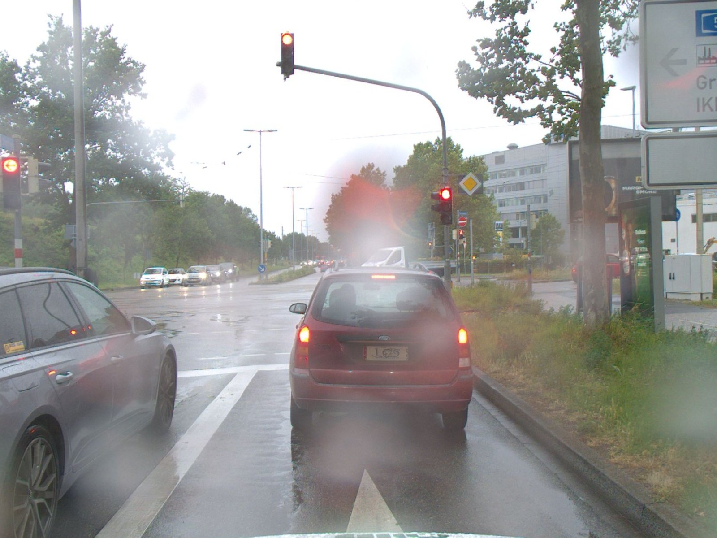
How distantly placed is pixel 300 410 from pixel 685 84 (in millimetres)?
4546

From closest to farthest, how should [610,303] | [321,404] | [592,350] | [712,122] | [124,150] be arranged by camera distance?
[321,404], [712,122], [592,350], [610,303], [124,150]

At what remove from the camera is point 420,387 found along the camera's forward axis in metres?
6.05

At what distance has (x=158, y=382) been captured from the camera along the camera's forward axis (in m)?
6.03

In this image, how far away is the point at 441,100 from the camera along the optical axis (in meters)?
16.6

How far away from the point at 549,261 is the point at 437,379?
187cm

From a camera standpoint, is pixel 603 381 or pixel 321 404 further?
pixel 603 381

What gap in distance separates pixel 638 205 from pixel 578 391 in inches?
73.6

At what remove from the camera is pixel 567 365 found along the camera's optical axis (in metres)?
9.20

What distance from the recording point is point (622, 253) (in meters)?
7.02

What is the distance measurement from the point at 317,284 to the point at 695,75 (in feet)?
13.1

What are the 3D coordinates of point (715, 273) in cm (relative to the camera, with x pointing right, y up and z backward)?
(1230, -15, -2498)

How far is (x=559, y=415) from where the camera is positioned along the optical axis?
6797mm

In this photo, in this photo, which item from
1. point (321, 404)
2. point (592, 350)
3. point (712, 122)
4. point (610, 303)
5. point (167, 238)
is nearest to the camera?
point (321, 404)

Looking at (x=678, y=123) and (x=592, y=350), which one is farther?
(x=592, y=350)

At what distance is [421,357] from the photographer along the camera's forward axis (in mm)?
6086

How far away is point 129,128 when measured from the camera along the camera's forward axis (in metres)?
62.1

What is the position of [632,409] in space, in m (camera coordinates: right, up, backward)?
(2.64, -1.29, -6.98)

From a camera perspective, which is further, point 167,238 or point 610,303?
point 167,238

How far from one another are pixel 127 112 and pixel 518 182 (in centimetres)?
6634

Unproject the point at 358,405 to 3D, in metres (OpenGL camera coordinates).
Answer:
(0.00, -1.08, -6.06)

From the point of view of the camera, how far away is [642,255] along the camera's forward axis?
696cm

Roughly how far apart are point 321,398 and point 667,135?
156 inches
